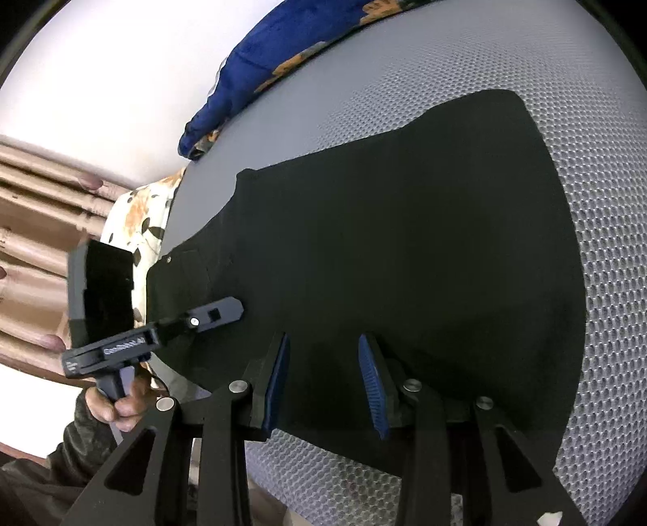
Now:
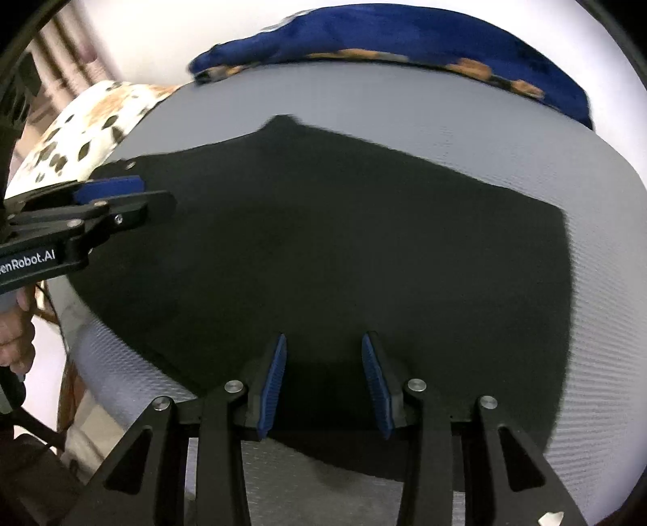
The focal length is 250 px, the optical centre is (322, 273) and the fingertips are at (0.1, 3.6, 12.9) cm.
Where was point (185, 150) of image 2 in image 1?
[201, 230]
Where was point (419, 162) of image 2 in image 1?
[354, 145]
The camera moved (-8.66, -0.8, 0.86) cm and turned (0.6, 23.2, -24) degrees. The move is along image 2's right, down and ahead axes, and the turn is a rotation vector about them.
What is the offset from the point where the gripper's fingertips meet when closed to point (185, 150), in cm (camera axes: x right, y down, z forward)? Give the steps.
In image 1: (201, 230)
Lens distortion: too large to triangulate
Depth by eye ≈ 23.6 cm
Right of the camera ≈ -16.3 cm
Down from the camera ≈ -14.6 cm
Offset = (right, down, depth) - fingertips = (-16.3, -14.6, 23.6) - (0.1, 3.6, 12.9) = (-16.4, -18.2, 10.7) cm
Between the fingers? no
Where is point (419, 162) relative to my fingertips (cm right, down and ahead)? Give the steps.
In image 1: (354, 145)
Lens distortion: significant, but it mostly cancels in the depth
Corrected for the turn = (354, 145) rotated by (-0.6, -23.2, 24) degrees = (303, 152)
Shift in x = 303 - 419 = -116 px
Pixels from centre = 303 - 322 = -19 px
Depth = (focal length * move right - pixels from centre * move ahead) / shift = (250 * (-8.66) - (-19) * 0.86) / (-116) = (-2165 - (-16.34)) / (-116) = -2148.66 / (-116) = 18.5 cm
Right of the camera ≈ 8.2 cm
Down from the camera ≈ -9.4 cm
Offset = (right, down, depth) - fingertips = (8.2, -9.4, 18.5) - (0.1, 3.6, 12.9) = (8.1, -13.0, 5.6) cm
Between the fingers? no
